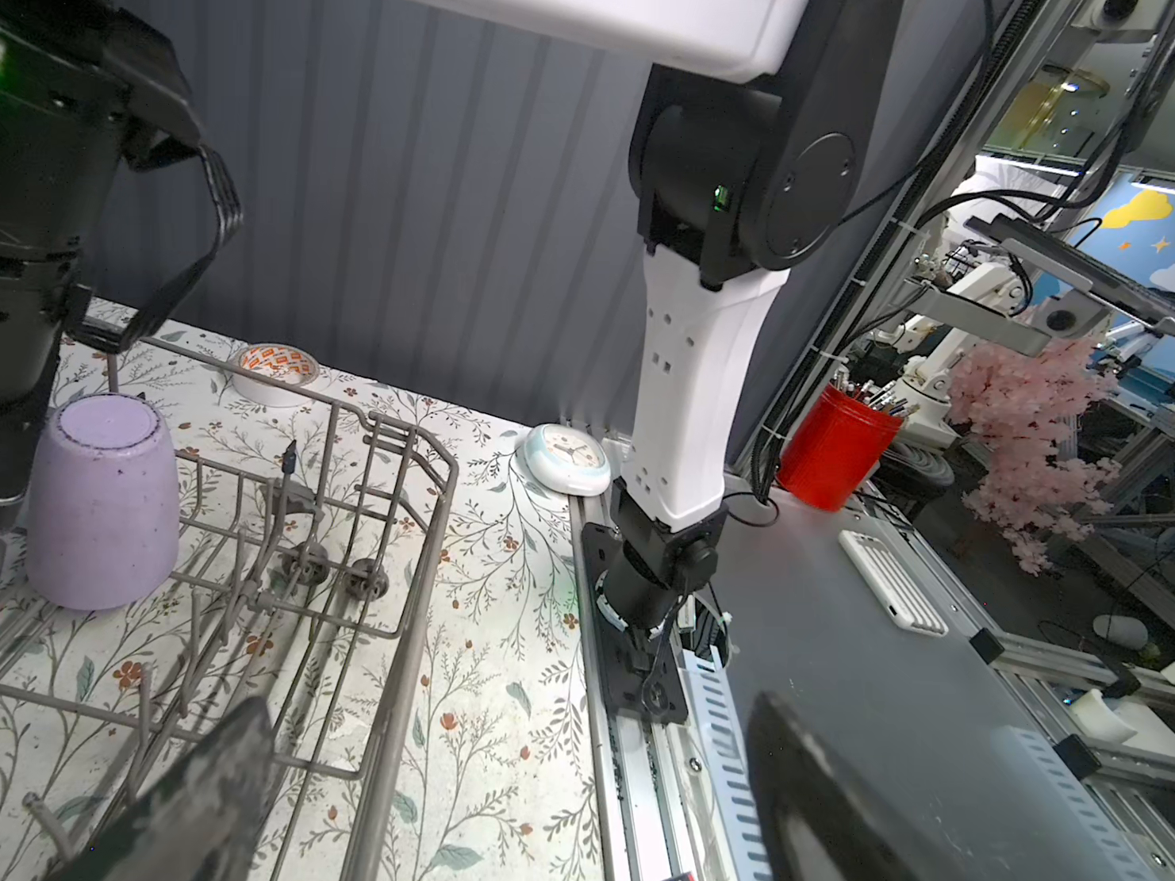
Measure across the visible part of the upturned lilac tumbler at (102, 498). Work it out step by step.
Physical span ≈ 12.1 cm
Edges: (102, 394), (102, 609)
Apparent span = 609 - 394 = 215 px
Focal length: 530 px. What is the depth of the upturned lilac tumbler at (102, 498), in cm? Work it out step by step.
Depth = focal length * physical span / apparent span = 530 * 12.1 / 215 = 29.8 cm
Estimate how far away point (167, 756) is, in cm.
30.8
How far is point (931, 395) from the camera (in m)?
1.15
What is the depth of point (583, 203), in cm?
62.2
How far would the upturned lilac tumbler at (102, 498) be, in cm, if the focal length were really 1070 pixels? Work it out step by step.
Depth = focal length * physical span / apparent span = 1070 * 12.1 / 215 = 60.2 cm
